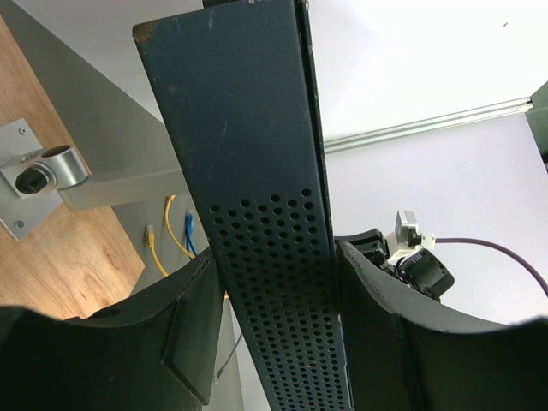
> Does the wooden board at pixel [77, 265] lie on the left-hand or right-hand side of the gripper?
left
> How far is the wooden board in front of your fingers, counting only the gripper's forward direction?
12.2 cm
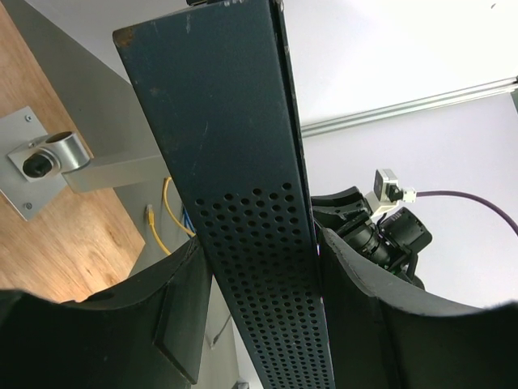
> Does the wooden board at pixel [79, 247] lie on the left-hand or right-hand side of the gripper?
left
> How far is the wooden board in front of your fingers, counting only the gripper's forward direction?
12.6 cm
